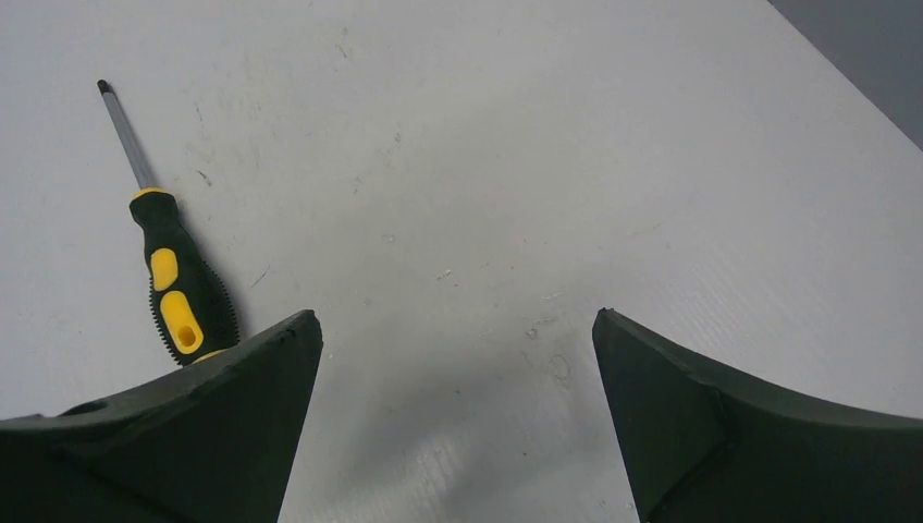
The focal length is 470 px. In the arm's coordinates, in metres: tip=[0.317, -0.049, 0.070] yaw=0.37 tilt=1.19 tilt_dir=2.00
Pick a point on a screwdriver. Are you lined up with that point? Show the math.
Screwdriver: pixel (191, 300)
Going straight down, the gripper lands at: (479, 345)
Error right in the image: about -0.120 m
Error up in the image: about 0.017 m
Image right, in the arm's axes = (cos(yaw), sin(yaw)) = (cos(0.37), sin(0.37)) = (0.932, 0.362)
Image up, in the arm's axes = (-sin(yaw), cos(yaw)) = (-0.362, 0.932)
Move = error right * image right + error up * image up = -0.120 * (0.932, 0.362) + 0.017 * (-0.362, 0.932) = (-0.118, -0.028) m
Goal = tip + move = (0.317, -0.049) + (-0.118, -0.028) = (0.199, -0.077) m
Distance to move = sqrt((-0.118)^2 + (-0.028)^2) = 0.121 m
Lined up (within 0.02 m)? 0.121 >= 0.02, so no
